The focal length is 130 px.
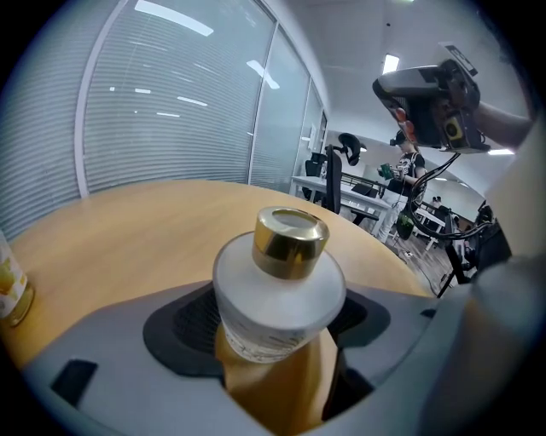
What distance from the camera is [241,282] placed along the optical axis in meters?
0.070

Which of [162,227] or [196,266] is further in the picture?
[162,227]

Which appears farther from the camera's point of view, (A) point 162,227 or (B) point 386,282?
(A) point 162,227

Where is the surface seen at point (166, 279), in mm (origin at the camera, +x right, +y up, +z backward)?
(-113, -66, -108)

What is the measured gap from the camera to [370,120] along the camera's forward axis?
2.545 meters

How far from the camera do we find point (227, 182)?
2.003ft

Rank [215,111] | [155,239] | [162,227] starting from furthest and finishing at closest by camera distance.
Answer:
[215,111] > [162,227] > [155,239]

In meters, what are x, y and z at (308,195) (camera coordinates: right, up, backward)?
(0.699, 0.456, -2.433)

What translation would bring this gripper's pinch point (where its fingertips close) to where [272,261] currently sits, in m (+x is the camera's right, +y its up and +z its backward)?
(-0.008, 0.031, 0.043)

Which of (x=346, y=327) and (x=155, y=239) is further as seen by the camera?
(x=155, y=239)

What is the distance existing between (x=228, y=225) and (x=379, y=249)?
0.324m

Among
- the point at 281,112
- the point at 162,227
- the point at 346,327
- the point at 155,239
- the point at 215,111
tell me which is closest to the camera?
the point at 346,327

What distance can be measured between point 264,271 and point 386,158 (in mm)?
4861

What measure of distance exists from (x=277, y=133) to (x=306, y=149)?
1.190 meters

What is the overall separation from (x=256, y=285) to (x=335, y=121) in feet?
14.704

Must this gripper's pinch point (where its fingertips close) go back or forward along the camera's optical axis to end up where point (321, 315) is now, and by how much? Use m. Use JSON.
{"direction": "back", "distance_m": 0.049}

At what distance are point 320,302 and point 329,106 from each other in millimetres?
4292

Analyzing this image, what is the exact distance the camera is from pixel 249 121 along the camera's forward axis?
2.912ft

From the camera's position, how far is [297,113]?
1.462 meters

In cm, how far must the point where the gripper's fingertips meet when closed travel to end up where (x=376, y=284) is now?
15.0

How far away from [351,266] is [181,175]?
0.840 metres

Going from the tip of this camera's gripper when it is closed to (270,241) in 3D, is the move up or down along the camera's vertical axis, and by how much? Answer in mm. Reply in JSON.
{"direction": "up", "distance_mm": 42}

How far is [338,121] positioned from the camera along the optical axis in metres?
2.957

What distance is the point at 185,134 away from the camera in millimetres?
548

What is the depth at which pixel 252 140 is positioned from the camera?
100.2 cm

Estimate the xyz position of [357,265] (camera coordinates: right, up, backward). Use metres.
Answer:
(0.136, -0.075, -0.180)

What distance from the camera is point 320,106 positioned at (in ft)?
7.030
